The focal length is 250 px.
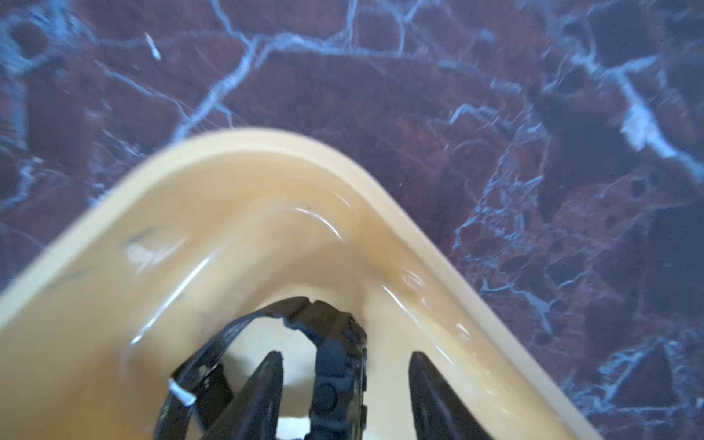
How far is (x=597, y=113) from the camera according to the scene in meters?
0.15

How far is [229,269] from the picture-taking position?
12.8cm

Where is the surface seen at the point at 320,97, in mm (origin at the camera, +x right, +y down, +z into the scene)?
(-13, -63, 136)

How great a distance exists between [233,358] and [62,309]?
0.07 meters

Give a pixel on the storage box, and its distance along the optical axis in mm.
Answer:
[267, 152], 70 mm

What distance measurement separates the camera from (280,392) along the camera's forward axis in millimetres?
92

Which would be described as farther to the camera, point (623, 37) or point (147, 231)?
point (623, 37)

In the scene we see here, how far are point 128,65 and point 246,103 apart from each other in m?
0.06

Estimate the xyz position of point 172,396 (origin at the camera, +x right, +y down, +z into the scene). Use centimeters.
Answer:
(-7.4, 7.1, 10.7)

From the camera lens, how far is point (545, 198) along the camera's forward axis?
0.480 ft

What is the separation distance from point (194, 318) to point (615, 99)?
10.48 inches

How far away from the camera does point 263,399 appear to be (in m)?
0.07

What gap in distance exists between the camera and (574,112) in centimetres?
14.7

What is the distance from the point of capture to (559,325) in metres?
0.15

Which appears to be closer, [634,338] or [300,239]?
[300,239]

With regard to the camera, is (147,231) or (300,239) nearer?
(147,231)

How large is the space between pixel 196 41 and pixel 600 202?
24.6cm

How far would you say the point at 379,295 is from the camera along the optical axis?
133 mm
